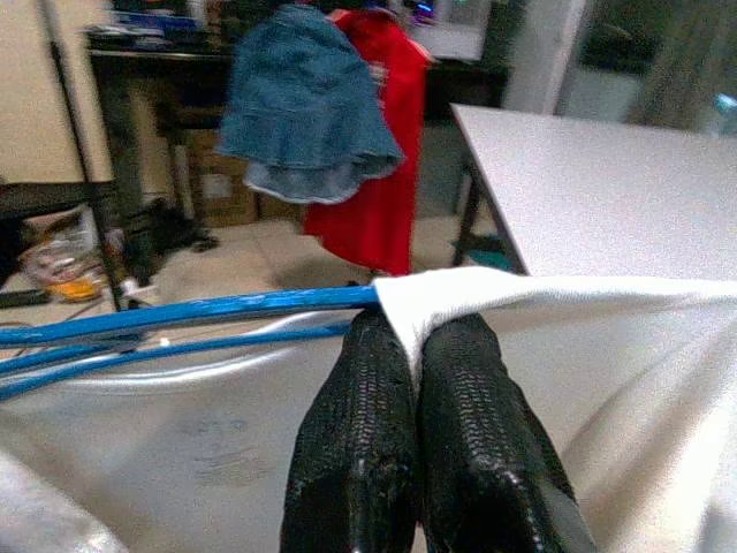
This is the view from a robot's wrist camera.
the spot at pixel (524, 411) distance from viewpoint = 6.5 cm.
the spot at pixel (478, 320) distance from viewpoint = 8.0 cm.
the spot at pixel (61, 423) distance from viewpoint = 12.0 cm.
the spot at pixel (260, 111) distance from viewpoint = 101.9 cm.
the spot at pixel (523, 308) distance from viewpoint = 9.7 cm.
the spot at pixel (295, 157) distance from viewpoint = 99.7 cm.
